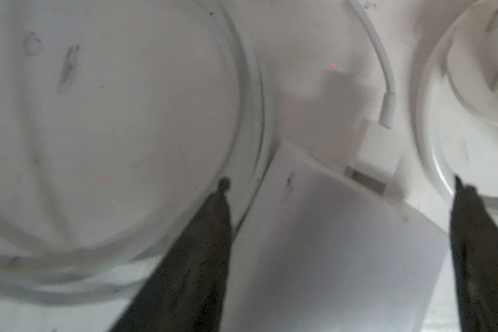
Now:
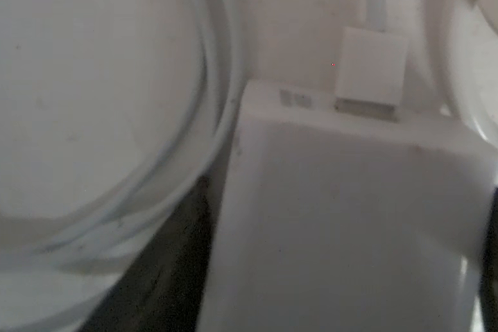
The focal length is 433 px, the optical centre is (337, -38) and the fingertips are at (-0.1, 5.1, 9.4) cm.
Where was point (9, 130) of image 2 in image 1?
[85, 156]
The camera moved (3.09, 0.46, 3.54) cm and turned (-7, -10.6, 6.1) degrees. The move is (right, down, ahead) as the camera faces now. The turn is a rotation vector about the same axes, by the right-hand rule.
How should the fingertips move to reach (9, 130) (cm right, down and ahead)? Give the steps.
Match in image 1: (85, 156)
Lens distortion: small
Without the rotation = (85, 156) rotated by (7, 10.6, -6.1) degrees = (207, 102)
Parallax in x = 207 - 9 = 198 px
Pixels from centre = 207 - 337 = -130 px
Depth = (focal length × move right - pixels from centre × move ahead) / parallax = (433 × 3.09 - (-130) × 3.54) / 198 = (1337.97 - (-460.2)) / 198 = 1798.17 / 198 = 9.1 cm
Right of the camera ≈ -6.9 cm
Down from the camera ≈ 3.3 cm
From the fingertips = (right, down, depth) - fingertips = (-6.9, 3.3, 9.1) - (-0.1, 5.1, 9.4) = (-6.8, -1.8, -0.3) cm
Between the fingers? no
